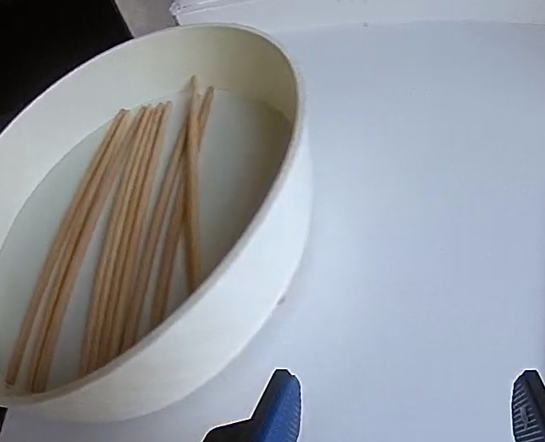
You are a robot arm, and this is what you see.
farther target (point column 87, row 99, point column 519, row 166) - Point column 87, row 99.
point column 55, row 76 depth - 50.0 centimeters.
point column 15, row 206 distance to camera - 39.2 centimeters.
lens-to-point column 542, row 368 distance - 21.1 centimeters.
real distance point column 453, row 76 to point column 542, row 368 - 23.3 centimeters.
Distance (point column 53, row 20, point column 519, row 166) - 43.0 centimeters.
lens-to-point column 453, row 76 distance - 35.6 centimeters.
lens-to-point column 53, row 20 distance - 43.5 centimeters.
